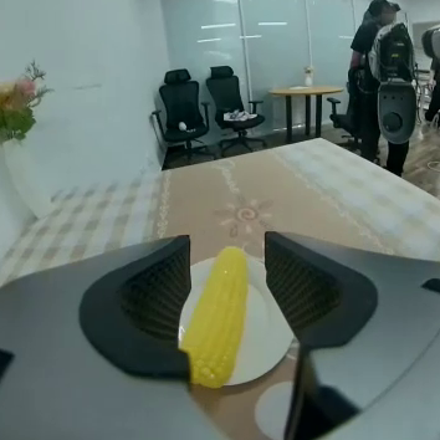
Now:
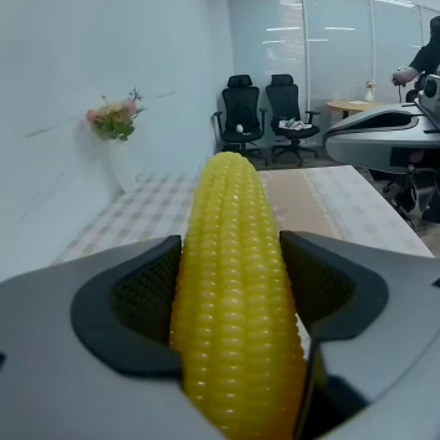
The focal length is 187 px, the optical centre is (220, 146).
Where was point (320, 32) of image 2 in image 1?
[254, 28]
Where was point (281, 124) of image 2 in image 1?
[226, 117]
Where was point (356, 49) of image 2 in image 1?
[292, 37]
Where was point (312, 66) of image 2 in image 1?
[250, 56]
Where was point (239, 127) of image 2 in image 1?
[181, 125]
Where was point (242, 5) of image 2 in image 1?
out of view
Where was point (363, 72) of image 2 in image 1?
[300, 59]
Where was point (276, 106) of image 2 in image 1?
[218, 98]
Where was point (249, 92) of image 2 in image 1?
[188, 87]
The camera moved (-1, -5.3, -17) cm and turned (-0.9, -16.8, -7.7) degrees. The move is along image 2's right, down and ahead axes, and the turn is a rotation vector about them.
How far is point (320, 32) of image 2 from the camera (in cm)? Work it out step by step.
Match in image 1: (254, 28)
Lens distortion: too large to triangulate
Estimated depth ≈ 209.7 cm
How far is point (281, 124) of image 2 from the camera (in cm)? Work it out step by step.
Match in image 1: (226, 117)
Lens distortion: small
Without the rotation = (226, 117) rotated by (0.9, 16.8, 7.7) degrees = (287, 117)
Shift in y = 117 - 124 = -7 px, too small to triangulate
Estimated depth ≈ 223.8 cm
